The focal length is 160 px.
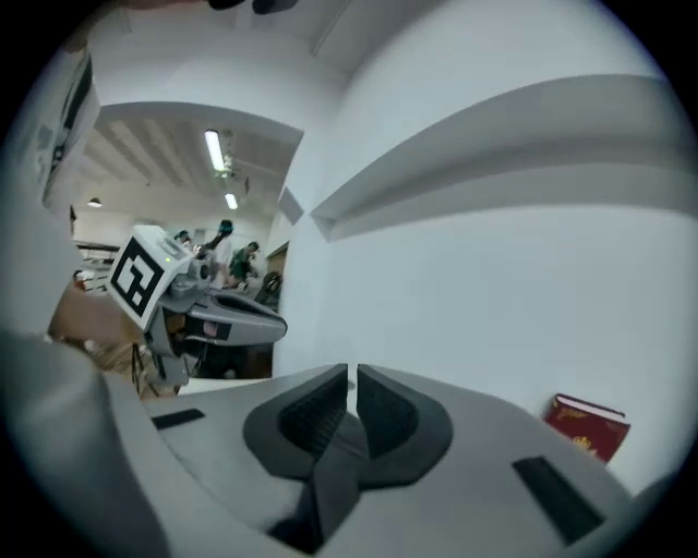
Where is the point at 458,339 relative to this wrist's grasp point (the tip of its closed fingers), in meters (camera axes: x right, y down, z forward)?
(0.262, 0.085, 0.231)

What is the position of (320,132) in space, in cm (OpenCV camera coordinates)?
(-22.8, -110.6, 96.5)

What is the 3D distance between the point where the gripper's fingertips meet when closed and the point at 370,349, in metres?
0.527

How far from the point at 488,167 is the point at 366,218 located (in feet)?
1.687

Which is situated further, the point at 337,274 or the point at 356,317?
the point at 337,274

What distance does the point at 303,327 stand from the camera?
1.038 meters

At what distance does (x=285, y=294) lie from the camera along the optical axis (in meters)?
1.113

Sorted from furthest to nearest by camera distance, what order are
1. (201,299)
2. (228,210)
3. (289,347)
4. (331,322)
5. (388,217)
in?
(228,210)
(289,347)
(331,322)
(388,217)
(201,299)

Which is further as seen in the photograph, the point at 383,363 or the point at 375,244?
the point at 375,244

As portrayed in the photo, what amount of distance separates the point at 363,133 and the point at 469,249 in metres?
0.612

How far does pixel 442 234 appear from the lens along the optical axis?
41.3cm

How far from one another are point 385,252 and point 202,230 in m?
5.982

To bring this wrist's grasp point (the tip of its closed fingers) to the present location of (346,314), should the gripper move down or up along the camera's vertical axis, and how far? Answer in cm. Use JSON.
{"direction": "down", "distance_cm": 10.3}

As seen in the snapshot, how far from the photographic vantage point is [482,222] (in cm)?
32.0

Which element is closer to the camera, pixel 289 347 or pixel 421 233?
pixel 421 233

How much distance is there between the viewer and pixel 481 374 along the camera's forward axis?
0.275 meters

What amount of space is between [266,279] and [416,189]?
1242 mm

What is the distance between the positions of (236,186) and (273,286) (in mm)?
4007

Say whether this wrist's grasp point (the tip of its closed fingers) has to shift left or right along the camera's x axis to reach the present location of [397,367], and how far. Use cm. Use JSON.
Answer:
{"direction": "right", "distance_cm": 15.2}

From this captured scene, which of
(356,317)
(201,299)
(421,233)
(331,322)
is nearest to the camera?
(201,299)

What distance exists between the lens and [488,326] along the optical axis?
28.8 centimetres

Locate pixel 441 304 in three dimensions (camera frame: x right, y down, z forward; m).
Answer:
(0.233, 0.060, 0.393)

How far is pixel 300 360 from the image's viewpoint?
1036 millimetres

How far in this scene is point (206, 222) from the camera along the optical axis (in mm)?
3985

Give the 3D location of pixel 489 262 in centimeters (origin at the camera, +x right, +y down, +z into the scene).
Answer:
(30.9, -4.3, 30.4)

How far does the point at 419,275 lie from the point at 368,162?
1.330 ft

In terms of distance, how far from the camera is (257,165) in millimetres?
2656
